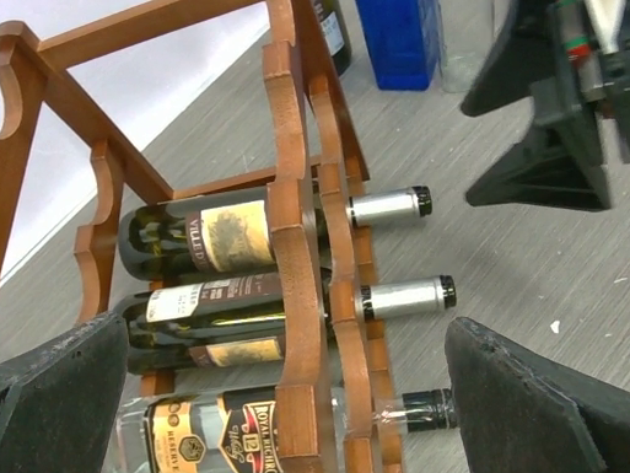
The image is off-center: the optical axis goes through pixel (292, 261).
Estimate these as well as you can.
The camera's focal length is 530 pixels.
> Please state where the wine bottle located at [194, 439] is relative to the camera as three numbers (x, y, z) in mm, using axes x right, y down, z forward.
(-72, 131, 390)
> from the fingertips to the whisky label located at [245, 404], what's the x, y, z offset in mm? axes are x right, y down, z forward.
(-33, 87, 237)
